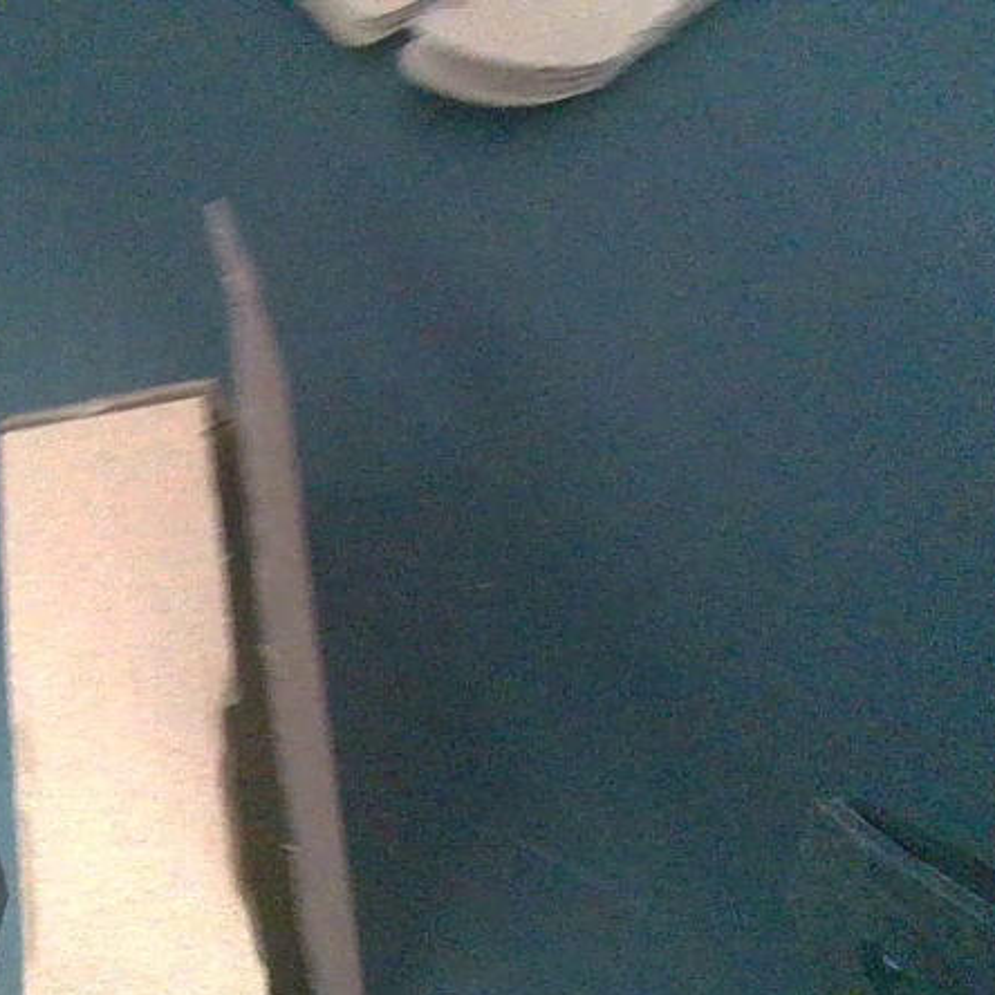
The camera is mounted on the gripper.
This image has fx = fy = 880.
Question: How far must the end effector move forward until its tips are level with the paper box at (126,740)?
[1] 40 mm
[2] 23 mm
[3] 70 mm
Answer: [3]

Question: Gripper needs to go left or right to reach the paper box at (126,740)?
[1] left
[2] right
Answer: [1]

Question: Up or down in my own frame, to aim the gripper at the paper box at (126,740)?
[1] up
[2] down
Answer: [2]

